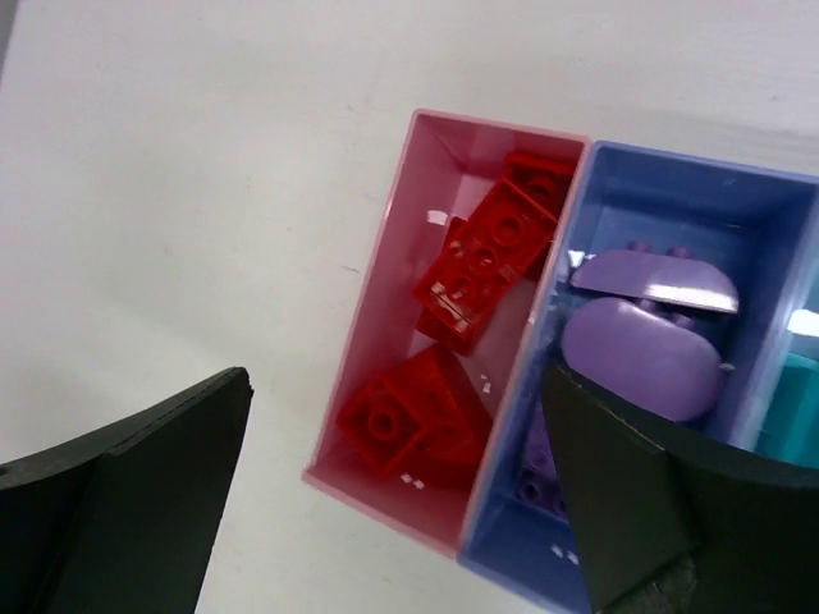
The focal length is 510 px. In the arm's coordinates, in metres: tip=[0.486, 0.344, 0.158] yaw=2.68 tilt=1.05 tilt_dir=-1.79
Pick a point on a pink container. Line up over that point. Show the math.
Pink container: at (453, 154)
Spot straight below the gripper: (494, 375)
Gap right in the image ≈ -0.009 m
Gap up in the image ≈ 0.107 m
Image right, in the arm's axes = (cos(yaw), sin(yaw)) = (cos(2.68), sin(2.68)) = (-0.895, 0.445)
Image up, in the arm's axes = (-sin(yaw), cos(yaw)) = (-0.445, -0.895)
Move = gap right * image right + gap up * image up = -0.009 * (-0.895, 0.445) + 0.107 * (-0.445, -0.895) = (-0.040, -0.100) m
New position = tip + move = (0.486, 0.344) + (-0.040, -0.100) = (0.446, 0.244) m
Distance to move = sqrt((-0.040)^2 + (-0.100)^2) = 0.108 m
Lined up already (within 0.02 m)? 0.108 >= 0.02, so no
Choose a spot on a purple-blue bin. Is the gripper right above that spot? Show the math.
Purple-blue bin: at (746, 220)
Spot straight below the gripper: (494, 375)
Gap right in the image ≈ 0.114 m
Gap up in the image ≈ 0.062 m
Image right, in the arm's axes = (cos(yaw), sin(yaw)) = (cos(2.68), sin(2.68)) = (-0.895, 0.445)
Image up, in the arm's axes = (-sin(yaw), cos(yaw)) = (-0.445, -0.895)
Move = gap right * image right + gap up * image up = 0.114 * (-0.895, 0.445) + 0.062 * (-0.445, -0.895) = (-0.130, -0.005) m
New position = tip + move = (0.486, 0.344) + (-0.130, -0.005) = (0.356, 0.339) m
Distance to move = sqrt((-0.130)^2 + (-0.005)^2) = 0.130 m
Lined up (within 0.02 m)? 0.130 >= 0.02, so no
